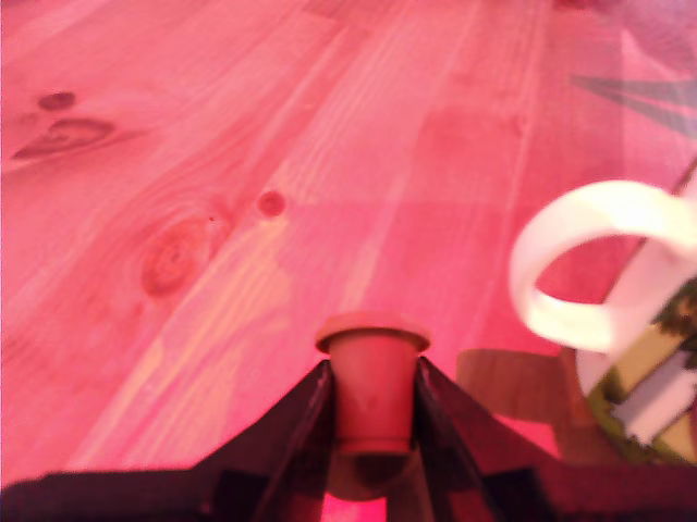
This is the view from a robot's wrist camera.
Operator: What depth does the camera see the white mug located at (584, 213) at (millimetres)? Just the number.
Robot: 105
